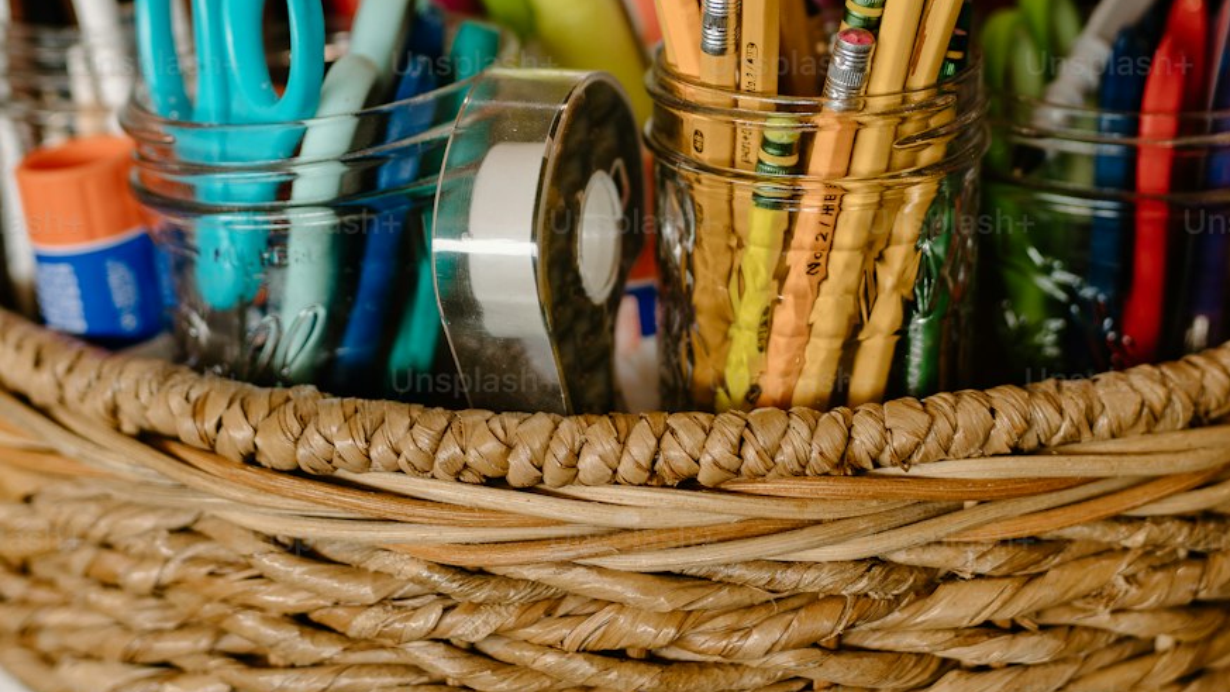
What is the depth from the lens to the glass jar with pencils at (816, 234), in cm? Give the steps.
Edge pixels: (818, 98), (818, 409)
Real size parallel to the image plane ~ 7.5 cm
Size in the image = 409 - 98 = 311 px
Focal length ~ 1790 px
Distance from the camera = focal length * real size / size in the image = 1790 * 7.5 / 311 = 43.2 cm
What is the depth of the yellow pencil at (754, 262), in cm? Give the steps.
Edge pixels: (784, 117), (735, 408)
Real size parallel to the image plane ~ 7.1 cm
Size in the image = sqrt((784 - 735)**2 + (408 - 117)**2) = 295 px
Distance from the camera = focal length * real size / size in the image = 1790 * 7.1 / 295 = 43.1 cm
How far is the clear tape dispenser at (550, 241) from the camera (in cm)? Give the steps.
Edge pixels: (550, 69), (526, 412)
Real size parallel to the image plane ~ 8.3 cm
Size in the image = sqrt((550 - 526)**2 + (412 - 69)**2) = 344 px
Distance from the camera = focal length * real size / size in the image = 1790 * 8.3 / 344 = 43.2 cm
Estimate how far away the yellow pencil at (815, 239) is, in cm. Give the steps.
Edge pixels: (858, 29), (775, 406)
Real size parallel to the image plane ~ 9.1 cm
Size in the image = sqrt((858 - 775)**2 + (406 - 29)**2) = 386 px
Distance from the camera = focal length * real size / size in the image = 1790 * 9.1 / 386 = 42.2 cm
